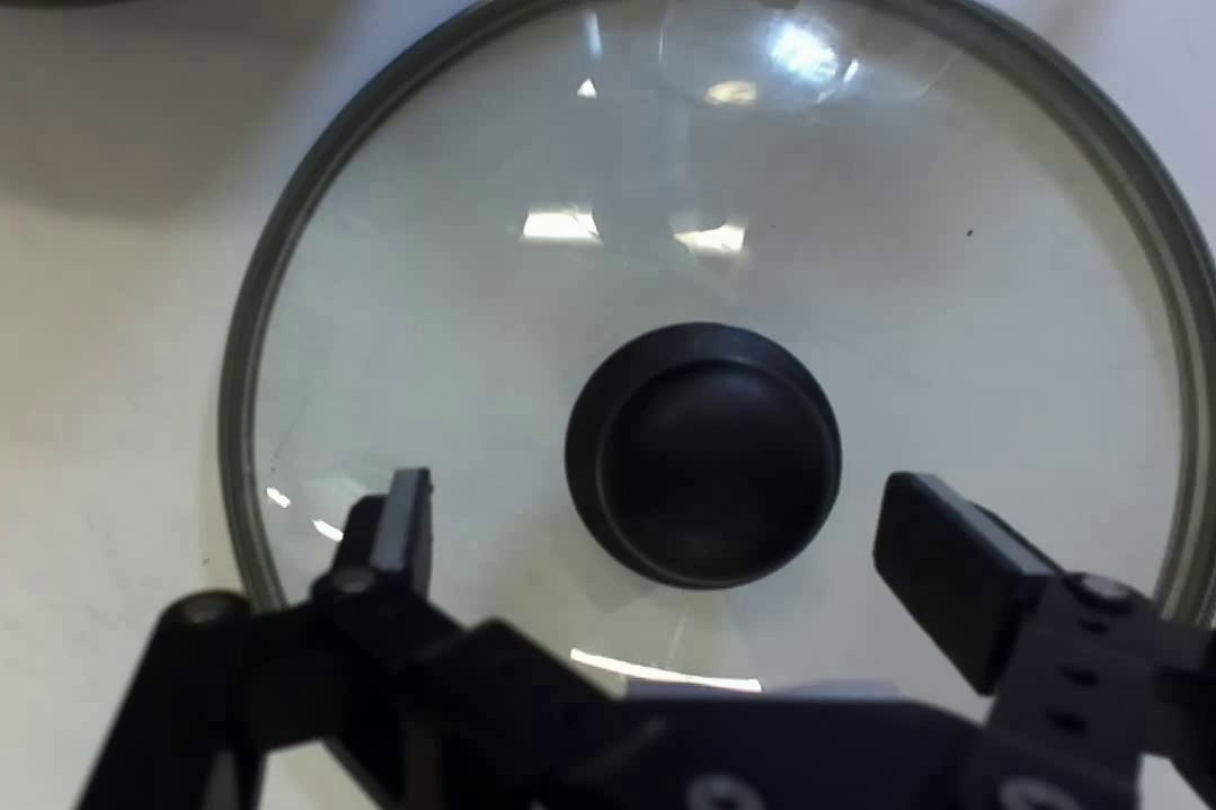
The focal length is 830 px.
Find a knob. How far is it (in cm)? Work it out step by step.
Location: (718, 468)
Opposite edges: (606, 359), (799, 552)
Size in pixels = √((799 − 606)² + (552 − 359)²) = 273 px
Physical size ≈ 6.1 cm
Distance from the camera = focal length × physical size / size in pixels = 830 × 6.1 / 273 = 18.5 cm
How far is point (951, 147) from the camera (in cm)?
21.0
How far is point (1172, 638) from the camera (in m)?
0.11
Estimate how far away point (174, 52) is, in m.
0.23
